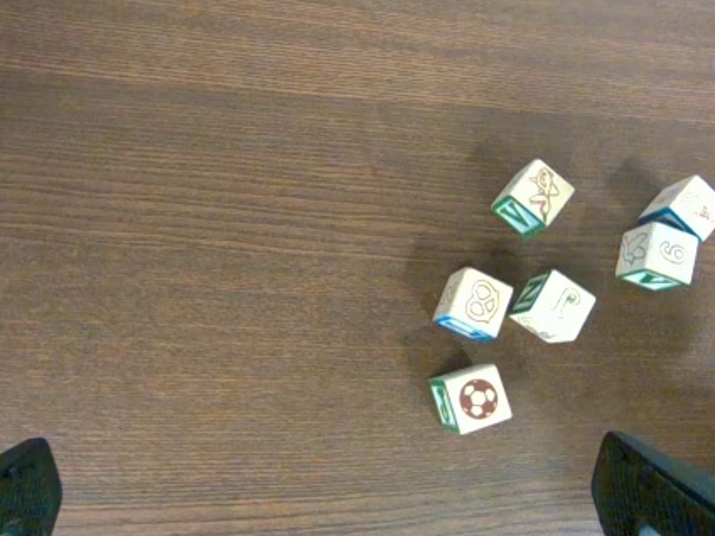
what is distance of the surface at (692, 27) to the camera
Roughly 16.1 inches.

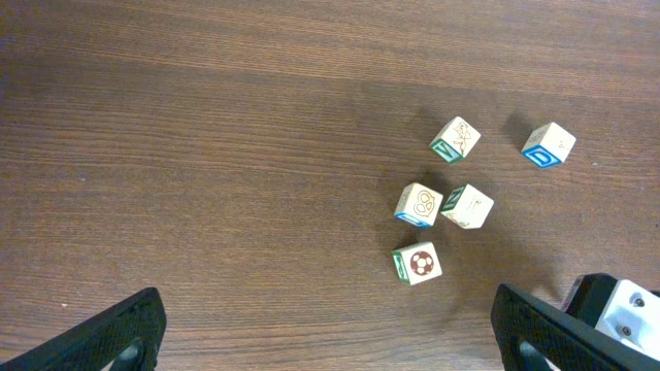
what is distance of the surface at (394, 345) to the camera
Roughly 12.0 inches.

